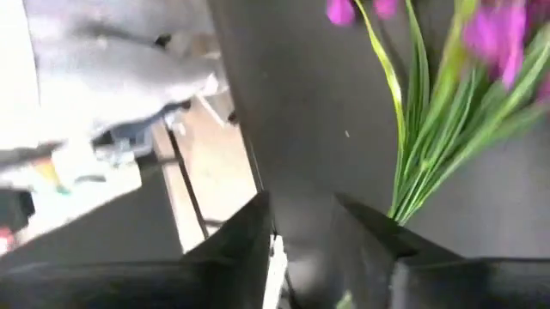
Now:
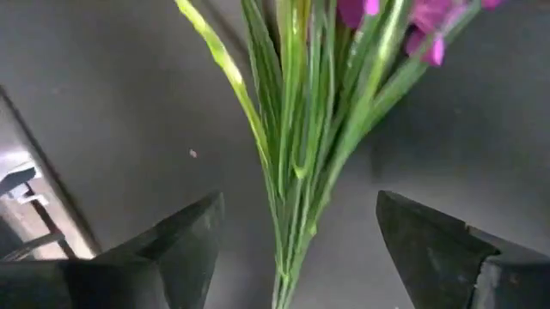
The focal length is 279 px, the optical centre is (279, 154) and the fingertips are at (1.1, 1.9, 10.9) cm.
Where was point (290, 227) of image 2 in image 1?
[404, 199]
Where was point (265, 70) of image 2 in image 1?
[418, 94]
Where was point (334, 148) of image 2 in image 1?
[453, 155]
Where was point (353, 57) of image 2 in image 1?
[488, 102]
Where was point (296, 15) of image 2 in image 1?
[450, 75]
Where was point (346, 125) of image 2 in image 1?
[467, 142]
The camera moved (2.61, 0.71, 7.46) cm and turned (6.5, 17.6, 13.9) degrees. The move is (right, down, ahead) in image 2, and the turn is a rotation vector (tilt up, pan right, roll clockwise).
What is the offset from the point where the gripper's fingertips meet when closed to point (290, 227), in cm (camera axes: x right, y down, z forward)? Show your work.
Match in image 1: (404, 199)
Lens distortion: small
Corrected for the turn = (404, 199) rotated by (-6.5, -17.6, -13.9) degrees = (323, 207)
Disparity in x = 323 - 290 = 33 px
Pixels from centre = 323 - 279 = 44 px
Depth = (focal length * move right - pixels from centre * move ahead) / disparity = (279 * 2.61 - 44 * 7.46) / 33 = (728.19 - 328.24) / 33 = 399.95 / 33 = 12.1 cm
Right of the camera = (x - centre x) * depth / focal length = (290 - 279) * 12.1 / 279 = 0.5 cm
Down from the camera = (y - centre y) * depth / focal length = (227 - 154) * 12.1 / 279 = 3.2 cm
From the fingertips = (right, down, depth) - fingertips = (0.5, 3.2, 12.1) - (1.1, 1.9, 10.9) = (-0.6, 1.3, 1.2) cm
Is that point where the fingertips would close? maybe
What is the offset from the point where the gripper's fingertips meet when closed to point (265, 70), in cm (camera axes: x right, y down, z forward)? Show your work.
Match in image 1: (418, 94)
Lens distortion: small
Corrected for the turn = (418, 94) rotated by (-6.5, -17.6, -13.9) degrees = (309, 112)
Disparity in x = 309 - 265 = 44 px
Pixels from centre = 309 - 279 = 30 px
Depth = (focal length * move right - pixels from centre * move ahead) / disparity = (279 * 2.61 - 30 * 7.46) / 44 = (728.19 - 223.8) / 44 = 504.39 / 44 = 11.5 cm
Right of the camera = (x - centre x) * depth / focal length = (265 - 279) * 11.5 / 279 = -0.6 cm
Down from the camera = (y - centre y) * depth / focal length = (70 - 154) * 11.5 / 279 = -3.5 cm
From the fingertips = (right, down, depth) - fingertips = (-0.6, -3.5, 11.5) - (1.1, 1.9, 10.9) = (-1.7, -5.4, 0.6) cm
Is that point where the fingertips would close? no
